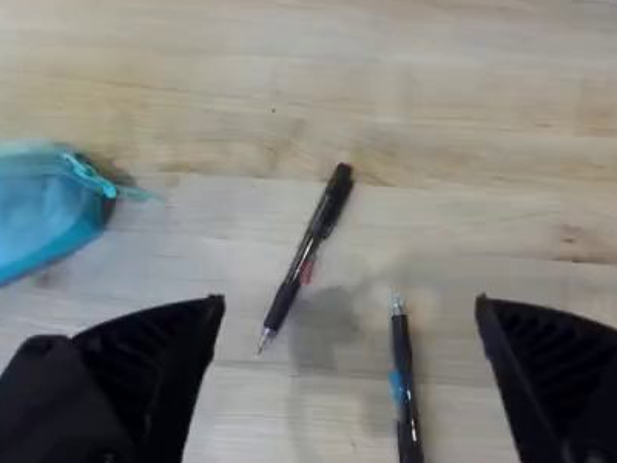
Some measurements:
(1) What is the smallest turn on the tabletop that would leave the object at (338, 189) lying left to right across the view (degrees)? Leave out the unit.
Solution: 64
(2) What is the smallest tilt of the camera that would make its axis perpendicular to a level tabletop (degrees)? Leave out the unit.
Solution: 10
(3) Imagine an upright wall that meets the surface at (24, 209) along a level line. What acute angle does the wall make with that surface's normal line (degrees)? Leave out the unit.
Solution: 70
